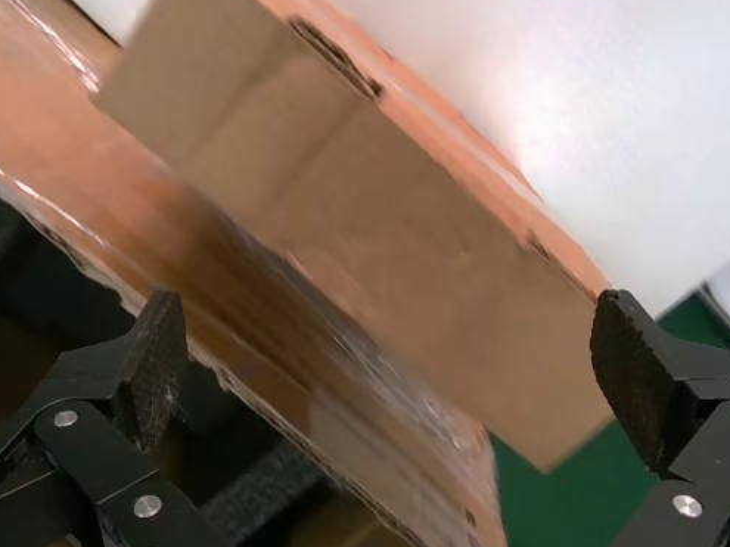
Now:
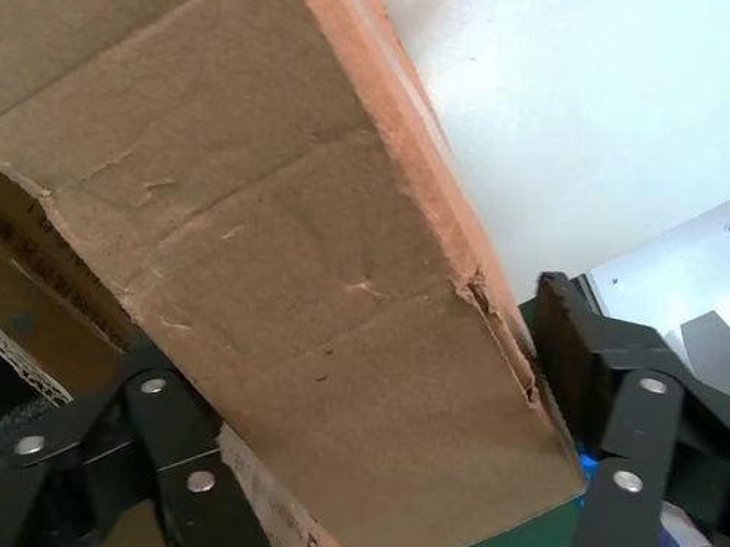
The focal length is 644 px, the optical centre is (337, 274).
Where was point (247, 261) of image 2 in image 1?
[384, 275]
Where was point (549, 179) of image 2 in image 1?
[630, 218]
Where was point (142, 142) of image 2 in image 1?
[320, 220]
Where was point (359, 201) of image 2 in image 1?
[438, 229]
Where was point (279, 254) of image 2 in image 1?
[401, 268]
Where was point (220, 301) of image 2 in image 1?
[373, 302]
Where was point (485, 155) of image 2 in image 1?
[568, 210]
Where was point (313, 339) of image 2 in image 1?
[431, 317]
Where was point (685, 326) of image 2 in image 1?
out of view
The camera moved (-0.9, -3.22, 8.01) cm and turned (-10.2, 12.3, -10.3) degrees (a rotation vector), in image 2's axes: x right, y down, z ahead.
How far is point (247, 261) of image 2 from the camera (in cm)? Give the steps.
Same point in image 1: (384, 275)
Lens distortion: small
Corrected for the turn = (384, 275) rotated by (10.2, -12.3, 10.3) degrees = (255, 155)
Disparity in y = 155 − 261 = -106 px
Pixels from centre = 155 − 274 = -119 px
Depth = (focal length × move down − pixels from centre × move ahead) / disparity = (644 × (-3.22) − (-119) × 8.01) / (-106) = (-2073.68 − (-953.19)) / (-106) = -1120.49 / (-106) = 10.6 cm
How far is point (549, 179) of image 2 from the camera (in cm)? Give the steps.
Same point in image 1: (630, 218)
Lens distortion: small
Corrected for the turn = (630, 218) rotated by (10.2, -12.3, 10.3) degrees = (496, 148)
Disparity in x = 496 − 549 = -53 px
Pixels from centre = 496 − 337 = 159 px
Depth = (focal length × move right − pixels from centre × move ahead) / disparity = (644 × (-0.9) − 159 × 8.01) / (-53) = (-579.6 − 1273.59) / (-53) = -1853.19 / (-53) = 35.0 cm
